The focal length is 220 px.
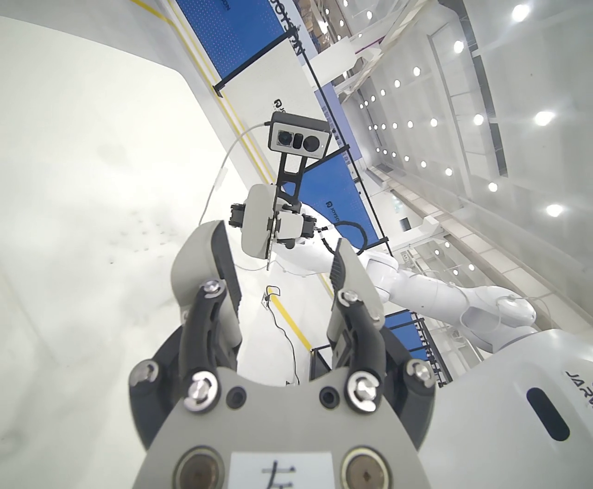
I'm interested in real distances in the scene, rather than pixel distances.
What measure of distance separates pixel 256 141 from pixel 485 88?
4230mm

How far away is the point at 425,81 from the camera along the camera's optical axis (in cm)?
479.0

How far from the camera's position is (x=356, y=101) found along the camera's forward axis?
6.357m

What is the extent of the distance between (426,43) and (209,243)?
657.0 centimetres

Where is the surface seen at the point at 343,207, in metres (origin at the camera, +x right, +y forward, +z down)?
(0.747, 2.998, -0.506)

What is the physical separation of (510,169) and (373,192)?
3006mm

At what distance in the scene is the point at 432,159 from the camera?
575.7 cm

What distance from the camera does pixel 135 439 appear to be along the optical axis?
21.2 cm

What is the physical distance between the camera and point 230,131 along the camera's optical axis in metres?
2.628

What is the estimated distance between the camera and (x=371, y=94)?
246.32 inches

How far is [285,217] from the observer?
187 mm

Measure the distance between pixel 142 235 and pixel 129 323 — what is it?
4.73 inches

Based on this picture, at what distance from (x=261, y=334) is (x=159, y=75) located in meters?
1.673

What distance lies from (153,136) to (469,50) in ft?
18.411

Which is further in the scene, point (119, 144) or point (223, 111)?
point (223, 111)

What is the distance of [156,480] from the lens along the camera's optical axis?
1.74 inches

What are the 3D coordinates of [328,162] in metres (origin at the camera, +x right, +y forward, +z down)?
(0.508, 2.806, -1.045)

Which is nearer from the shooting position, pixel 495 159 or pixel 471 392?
pixel 471 392

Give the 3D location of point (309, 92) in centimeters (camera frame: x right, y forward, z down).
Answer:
(23.1, 239.8, -167.9)

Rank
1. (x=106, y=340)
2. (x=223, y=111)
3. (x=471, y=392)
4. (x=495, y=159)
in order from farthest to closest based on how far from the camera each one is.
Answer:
(x=495, y=159)
(x=223, y=111)
(x=471, y=392)
(x=106, y=340)

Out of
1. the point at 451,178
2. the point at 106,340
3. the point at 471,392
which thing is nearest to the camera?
the point at 106,340

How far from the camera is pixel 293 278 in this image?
2790 mm

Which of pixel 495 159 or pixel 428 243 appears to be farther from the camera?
pixel 428 243
